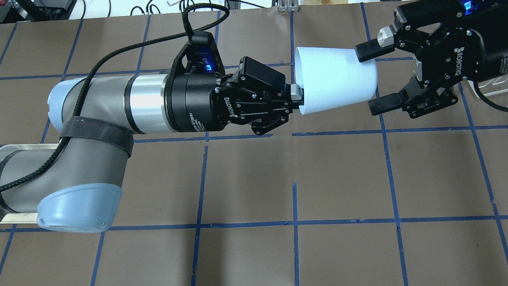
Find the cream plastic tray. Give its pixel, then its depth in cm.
(14, 218), 82.3 cm
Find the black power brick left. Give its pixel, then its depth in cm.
(52, 1), 123.0 cm
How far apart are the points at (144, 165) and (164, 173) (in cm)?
6.2
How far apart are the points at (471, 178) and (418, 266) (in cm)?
26.3
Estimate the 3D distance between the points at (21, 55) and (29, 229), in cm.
60.5
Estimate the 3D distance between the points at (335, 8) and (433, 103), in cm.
76.9
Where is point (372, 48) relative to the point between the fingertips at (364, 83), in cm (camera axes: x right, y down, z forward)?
-0.3, -2.8, -4.7
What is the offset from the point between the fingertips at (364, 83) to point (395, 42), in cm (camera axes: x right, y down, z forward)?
1.8, -3.2, -5.3
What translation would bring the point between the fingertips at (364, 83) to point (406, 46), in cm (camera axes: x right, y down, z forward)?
3.0, -2.9, -5.3
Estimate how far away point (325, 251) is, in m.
0.752
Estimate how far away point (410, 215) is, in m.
0.778
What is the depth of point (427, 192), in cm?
79.9
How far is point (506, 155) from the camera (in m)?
0.828
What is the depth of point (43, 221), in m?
0.335
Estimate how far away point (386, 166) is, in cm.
83.0
